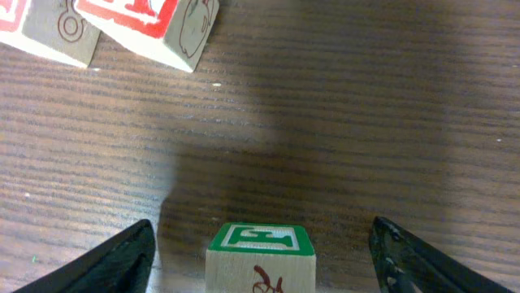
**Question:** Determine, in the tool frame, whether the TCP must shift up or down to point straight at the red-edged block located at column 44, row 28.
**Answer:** up

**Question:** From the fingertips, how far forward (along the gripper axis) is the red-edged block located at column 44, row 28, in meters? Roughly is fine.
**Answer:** 0.02 m

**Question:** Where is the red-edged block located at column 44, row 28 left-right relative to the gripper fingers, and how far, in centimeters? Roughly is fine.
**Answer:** left by 7 cm

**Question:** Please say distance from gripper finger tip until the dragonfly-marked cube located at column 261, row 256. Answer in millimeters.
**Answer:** 25 mm

